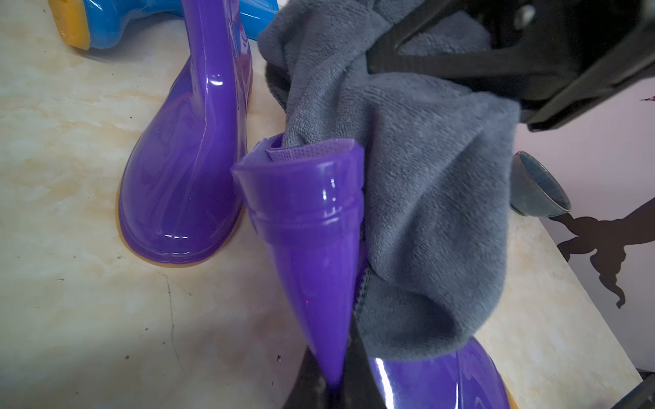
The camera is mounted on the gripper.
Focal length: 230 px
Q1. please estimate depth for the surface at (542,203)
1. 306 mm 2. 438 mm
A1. 2

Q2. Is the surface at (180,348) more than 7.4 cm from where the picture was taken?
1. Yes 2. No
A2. 1

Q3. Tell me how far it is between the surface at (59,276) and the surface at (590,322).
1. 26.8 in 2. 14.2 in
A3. 1

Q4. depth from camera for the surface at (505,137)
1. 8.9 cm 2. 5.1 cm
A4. 1

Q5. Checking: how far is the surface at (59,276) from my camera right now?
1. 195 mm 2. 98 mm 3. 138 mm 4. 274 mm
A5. 3

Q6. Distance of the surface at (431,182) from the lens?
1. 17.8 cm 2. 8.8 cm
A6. 2

